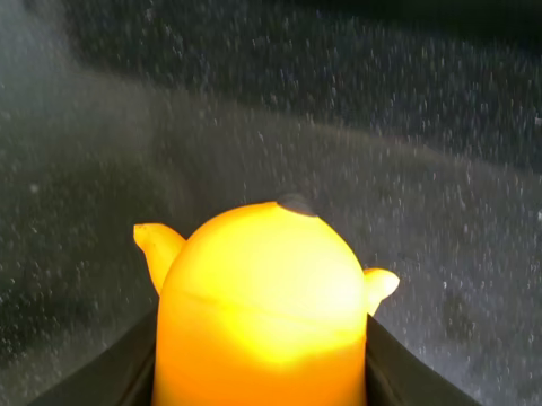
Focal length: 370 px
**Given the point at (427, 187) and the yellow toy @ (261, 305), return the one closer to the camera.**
yellow toy @ (261, 305)

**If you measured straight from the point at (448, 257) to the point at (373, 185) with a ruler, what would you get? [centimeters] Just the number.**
5.7

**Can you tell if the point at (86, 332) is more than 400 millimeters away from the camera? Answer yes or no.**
No.

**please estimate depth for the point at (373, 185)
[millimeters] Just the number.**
221

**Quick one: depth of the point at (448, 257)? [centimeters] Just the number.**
21.1

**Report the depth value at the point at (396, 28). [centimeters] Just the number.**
24.9

